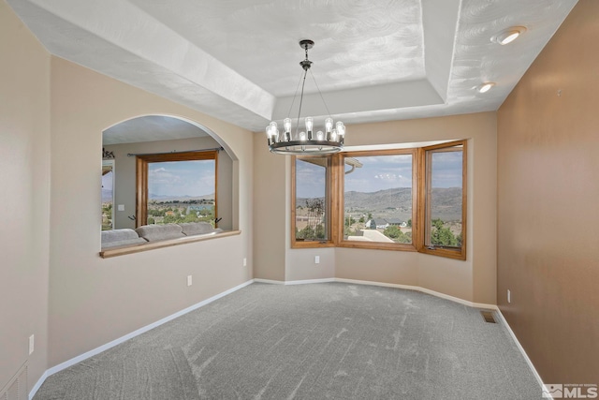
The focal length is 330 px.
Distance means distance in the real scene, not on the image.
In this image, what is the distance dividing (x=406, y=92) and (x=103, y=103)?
3.35 m

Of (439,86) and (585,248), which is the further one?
(439,86)

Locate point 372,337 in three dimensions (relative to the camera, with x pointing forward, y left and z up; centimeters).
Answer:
(334, -73, -138)

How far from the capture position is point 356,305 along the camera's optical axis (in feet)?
14.2

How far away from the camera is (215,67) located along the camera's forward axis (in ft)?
11.6

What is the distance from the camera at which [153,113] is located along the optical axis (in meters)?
3.61

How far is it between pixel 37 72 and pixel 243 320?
2980 mm

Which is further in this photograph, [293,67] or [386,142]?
[386,142]

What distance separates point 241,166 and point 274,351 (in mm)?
3063

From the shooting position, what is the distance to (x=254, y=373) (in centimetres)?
267

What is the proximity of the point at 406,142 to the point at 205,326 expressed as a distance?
3602 mm

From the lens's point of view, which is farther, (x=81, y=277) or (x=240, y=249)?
(x=240, y=249)

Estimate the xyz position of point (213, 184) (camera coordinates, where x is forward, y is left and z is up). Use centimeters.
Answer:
(612, 157, 29)

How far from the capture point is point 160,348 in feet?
10.2

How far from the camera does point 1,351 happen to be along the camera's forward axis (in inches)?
80.4

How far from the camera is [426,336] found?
337 cm

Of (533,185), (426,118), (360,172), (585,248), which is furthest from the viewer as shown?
(360,172)

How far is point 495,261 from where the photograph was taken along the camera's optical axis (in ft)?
13.8

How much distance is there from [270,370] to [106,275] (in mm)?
1748

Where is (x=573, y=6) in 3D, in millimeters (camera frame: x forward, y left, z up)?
(1895, -1558, 1102)

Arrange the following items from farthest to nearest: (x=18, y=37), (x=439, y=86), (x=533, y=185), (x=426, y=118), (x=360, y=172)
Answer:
(x=360, y=172), (x=426, y=118), (x=439, y=86), (x=533, y=185), (x=18, y=37)

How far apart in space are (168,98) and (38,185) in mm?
1720

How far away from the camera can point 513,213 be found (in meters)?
3.31
